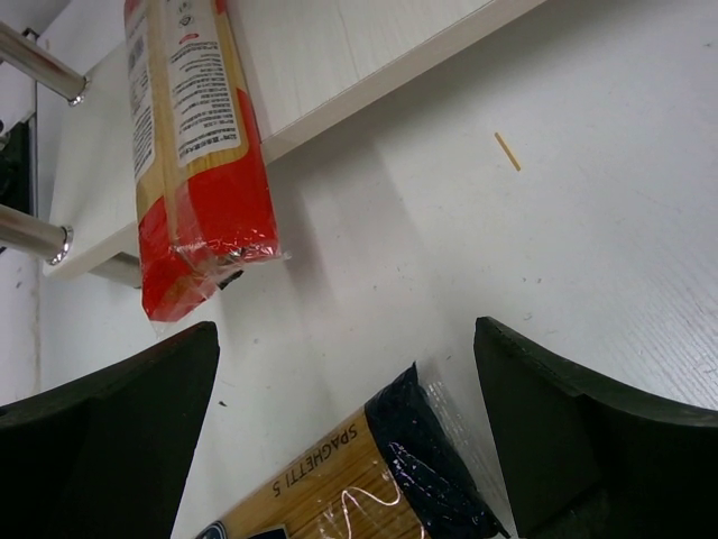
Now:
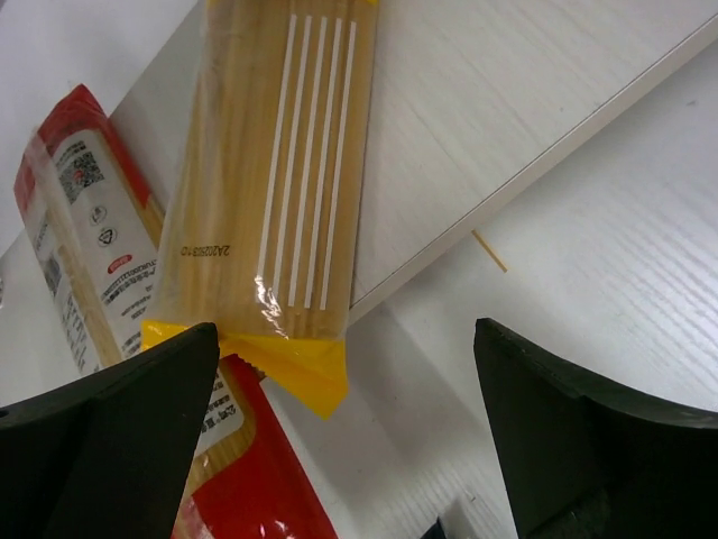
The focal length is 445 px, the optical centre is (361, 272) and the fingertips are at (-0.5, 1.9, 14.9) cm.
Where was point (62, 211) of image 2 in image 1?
[158, 5]
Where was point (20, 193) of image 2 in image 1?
[129, 4]
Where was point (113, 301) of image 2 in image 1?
[176, 61]
